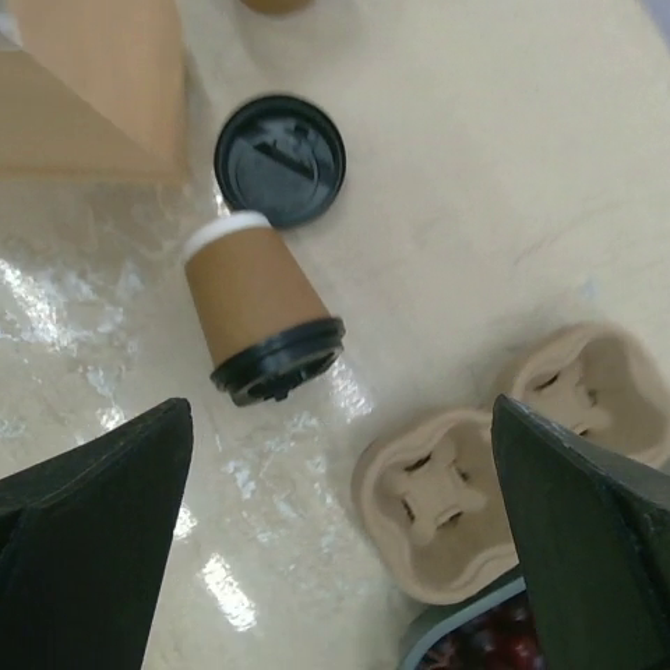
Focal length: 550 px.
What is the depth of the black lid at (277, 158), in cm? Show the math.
Real size ≈ 9.1 cm
Endpoints: (220, 133), (340, 186)
Size in the image = √((340 - 220)² + (186 - 133)²) = 131 px
Distance = focal length × real size / size in the image = 550 × 9.1 / 131 = 38.2 cm
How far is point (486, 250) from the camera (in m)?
0.42
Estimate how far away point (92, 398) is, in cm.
37.9
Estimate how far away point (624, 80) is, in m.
0.44
